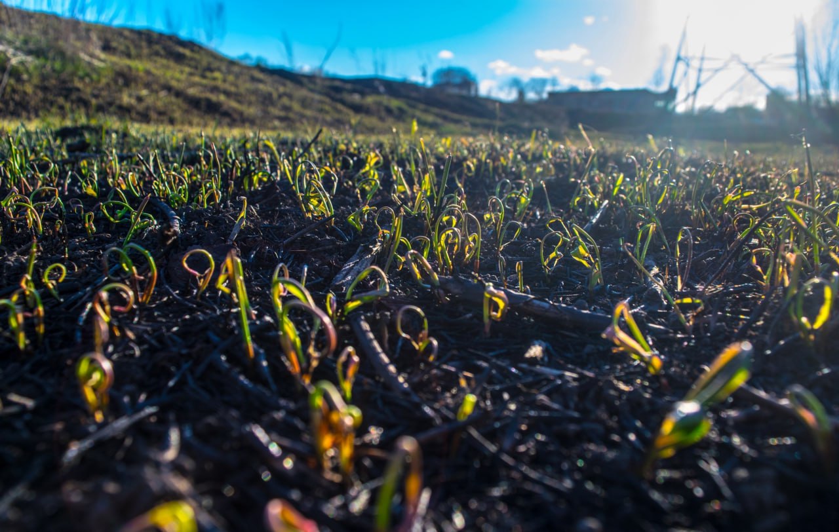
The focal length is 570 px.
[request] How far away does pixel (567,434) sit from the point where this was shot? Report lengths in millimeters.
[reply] 177 mm.
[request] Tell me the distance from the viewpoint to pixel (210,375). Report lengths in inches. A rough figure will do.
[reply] 8 in.
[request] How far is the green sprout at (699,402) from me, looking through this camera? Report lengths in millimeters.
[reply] 143 mm.
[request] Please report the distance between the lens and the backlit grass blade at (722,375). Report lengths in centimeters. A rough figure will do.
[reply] 15 cm.
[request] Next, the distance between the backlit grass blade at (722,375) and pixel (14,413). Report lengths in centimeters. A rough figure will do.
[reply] 20 cm.
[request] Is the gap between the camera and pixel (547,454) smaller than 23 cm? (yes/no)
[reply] Yes.
